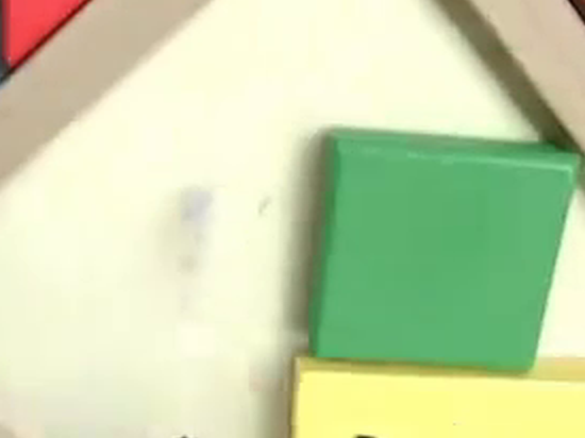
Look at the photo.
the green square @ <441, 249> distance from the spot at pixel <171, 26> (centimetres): 5.0
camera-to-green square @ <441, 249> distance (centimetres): 14.1
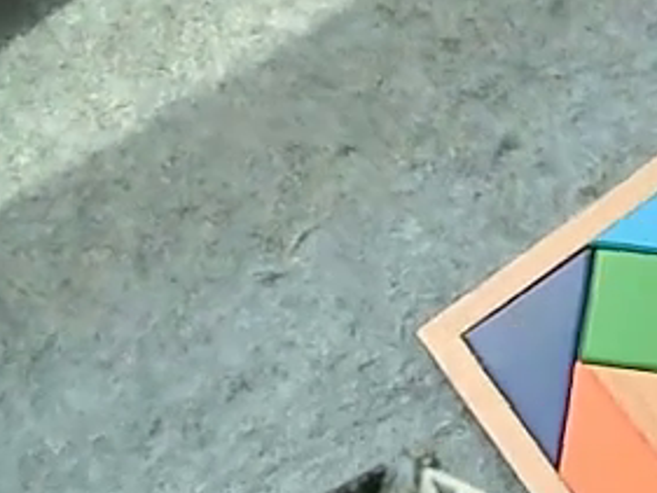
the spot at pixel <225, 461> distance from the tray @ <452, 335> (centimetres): 8.3
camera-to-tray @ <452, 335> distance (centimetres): 31.8
